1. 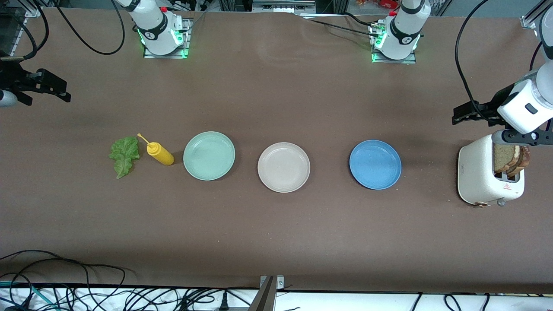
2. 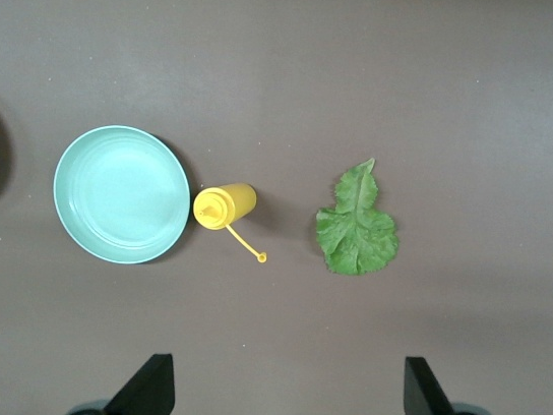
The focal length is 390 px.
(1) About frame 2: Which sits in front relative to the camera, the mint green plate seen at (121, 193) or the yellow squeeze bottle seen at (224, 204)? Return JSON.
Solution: {"answer": "yellow squeeze bottle"}
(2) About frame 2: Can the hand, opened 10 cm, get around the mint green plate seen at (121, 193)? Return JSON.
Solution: {"answer": false}
